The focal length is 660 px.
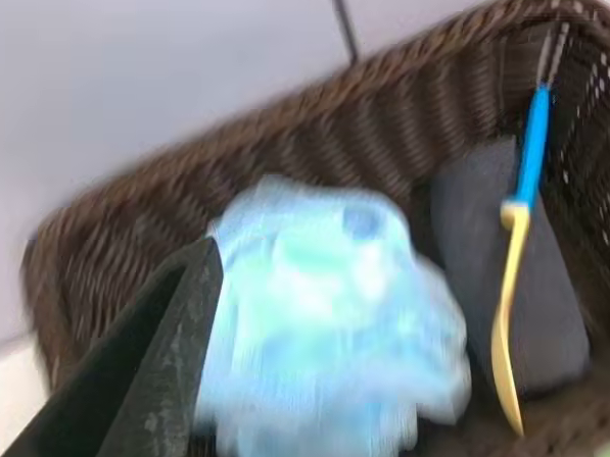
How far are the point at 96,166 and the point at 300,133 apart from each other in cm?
9.3

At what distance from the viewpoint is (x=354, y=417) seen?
0.847 ft

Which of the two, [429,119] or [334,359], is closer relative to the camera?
[334,359]

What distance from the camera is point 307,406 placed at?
25.2cm

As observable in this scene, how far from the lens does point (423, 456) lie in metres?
0.28

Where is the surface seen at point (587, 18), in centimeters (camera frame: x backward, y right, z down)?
(-29.6, 13.0, -9.7)

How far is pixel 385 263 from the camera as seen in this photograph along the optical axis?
0.861ft

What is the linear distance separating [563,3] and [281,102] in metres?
0.14

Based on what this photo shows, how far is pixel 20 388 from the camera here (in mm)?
420

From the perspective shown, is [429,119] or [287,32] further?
[429,119]

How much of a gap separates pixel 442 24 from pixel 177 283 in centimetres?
23.5

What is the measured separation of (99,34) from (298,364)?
0.461ft

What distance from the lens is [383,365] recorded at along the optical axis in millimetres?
253

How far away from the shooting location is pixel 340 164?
0.35 m

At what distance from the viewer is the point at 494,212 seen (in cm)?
31.7

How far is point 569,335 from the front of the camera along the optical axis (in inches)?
11.21

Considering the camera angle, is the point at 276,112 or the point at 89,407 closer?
the point at 89,407

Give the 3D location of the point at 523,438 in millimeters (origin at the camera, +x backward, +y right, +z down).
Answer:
(-244, 86, 82)

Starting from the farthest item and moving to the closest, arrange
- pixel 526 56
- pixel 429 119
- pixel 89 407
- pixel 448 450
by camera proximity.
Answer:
pixel 429 119
pixel 526 56
pixel 448 450
pixel 89 407

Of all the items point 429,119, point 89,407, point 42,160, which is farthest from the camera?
point 429,119

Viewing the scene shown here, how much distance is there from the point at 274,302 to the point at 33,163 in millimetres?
127

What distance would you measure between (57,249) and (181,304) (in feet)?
0.74

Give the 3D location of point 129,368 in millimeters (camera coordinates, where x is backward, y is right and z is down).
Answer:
(-93, -24, 20)
